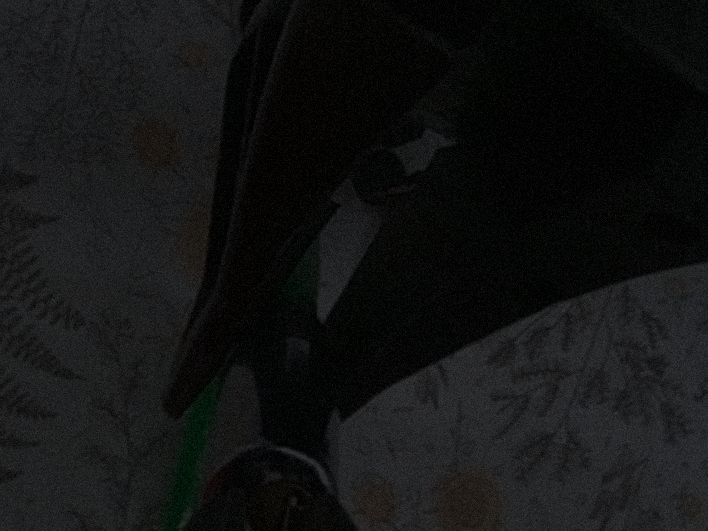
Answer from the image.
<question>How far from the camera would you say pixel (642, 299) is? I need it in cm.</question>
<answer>45.6</answer>
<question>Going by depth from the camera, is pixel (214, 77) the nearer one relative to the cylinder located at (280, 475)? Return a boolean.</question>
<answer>false</answer>
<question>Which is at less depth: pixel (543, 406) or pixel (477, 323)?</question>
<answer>pixel (477, 323)</answer>
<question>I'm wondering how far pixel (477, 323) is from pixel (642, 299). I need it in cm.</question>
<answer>29.7</answer>
